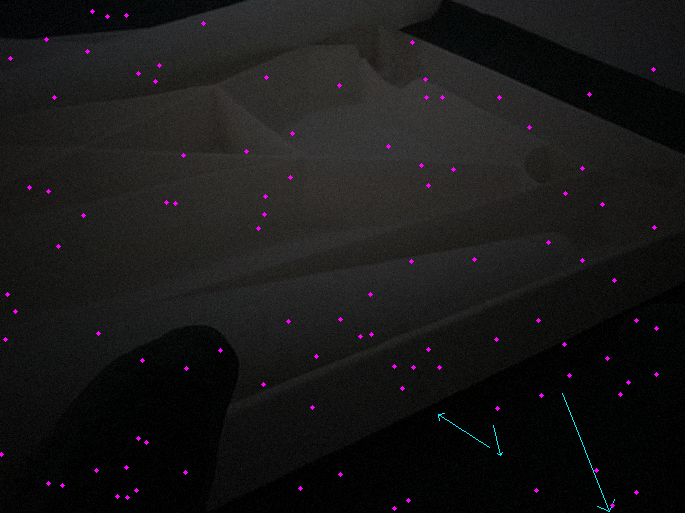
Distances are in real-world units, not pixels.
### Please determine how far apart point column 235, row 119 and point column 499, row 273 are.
~0.186 meters

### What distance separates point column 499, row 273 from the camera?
~0.208 meters

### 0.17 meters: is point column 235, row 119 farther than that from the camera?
yes

